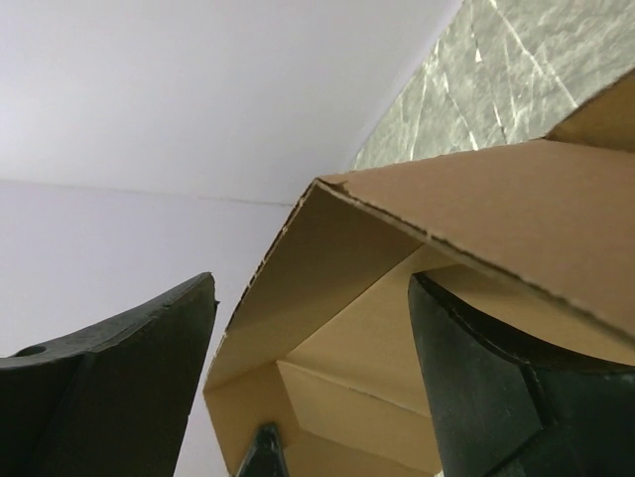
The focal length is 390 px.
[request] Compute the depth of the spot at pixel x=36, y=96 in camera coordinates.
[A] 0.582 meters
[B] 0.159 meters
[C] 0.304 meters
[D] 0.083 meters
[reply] [A]
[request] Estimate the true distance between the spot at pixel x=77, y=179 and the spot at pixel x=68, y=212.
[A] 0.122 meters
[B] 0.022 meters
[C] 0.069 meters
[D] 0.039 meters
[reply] [C]
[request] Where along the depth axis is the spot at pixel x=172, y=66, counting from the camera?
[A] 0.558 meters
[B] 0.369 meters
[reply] [A]
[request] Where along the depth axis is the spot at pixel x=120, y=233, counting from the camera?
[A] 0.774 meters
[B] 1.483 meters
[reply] [A]
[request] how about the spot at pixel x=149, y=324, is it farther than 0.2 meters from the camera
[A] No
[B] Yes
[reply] [A]
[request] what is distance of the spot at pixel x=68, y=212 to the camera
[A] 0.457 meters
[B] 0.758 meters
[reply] [B]
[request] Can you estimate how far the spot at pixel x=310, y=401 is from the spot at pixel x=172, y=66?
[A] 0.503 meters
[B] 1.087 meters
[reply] [A]
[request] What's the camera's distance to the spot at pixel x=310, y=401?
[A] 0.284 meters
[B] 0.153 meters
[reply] [A]
